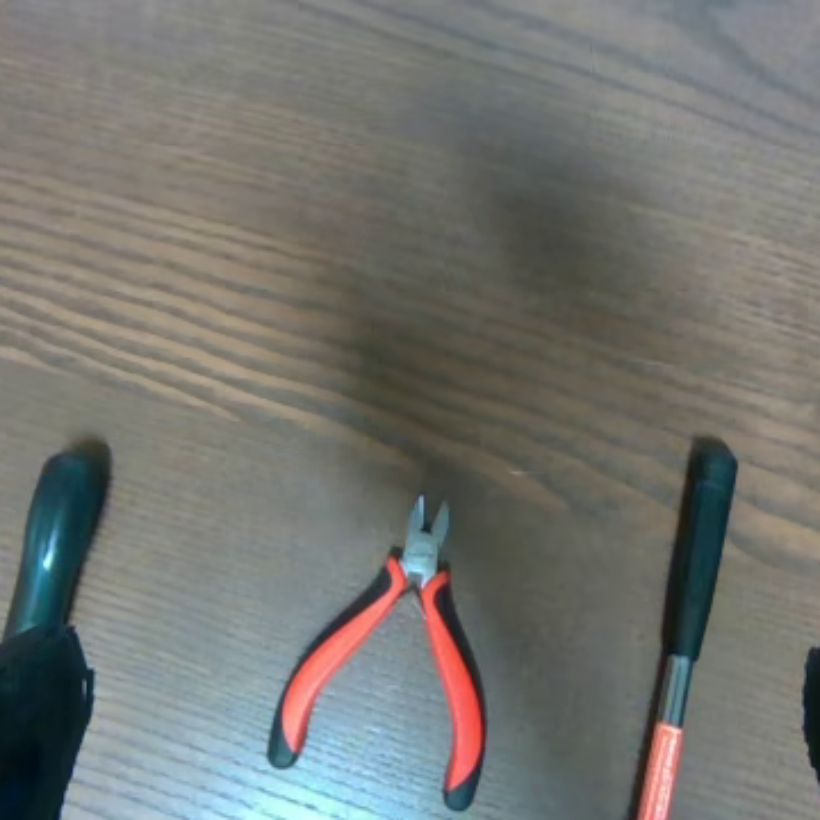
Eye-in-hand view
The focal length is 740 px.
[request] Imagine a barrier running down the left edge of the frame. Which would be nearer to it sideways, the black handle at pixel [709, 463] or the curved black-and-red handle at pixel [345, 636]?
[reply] The curved black-and-red handle.
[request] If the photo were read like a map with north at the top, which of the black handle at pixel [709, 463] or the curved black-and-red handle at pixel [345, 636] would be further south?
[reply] The curved black-and-red handle.
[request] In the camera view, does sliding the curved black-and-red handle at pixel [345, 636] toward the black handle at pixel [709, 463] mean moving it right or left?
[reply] Right.
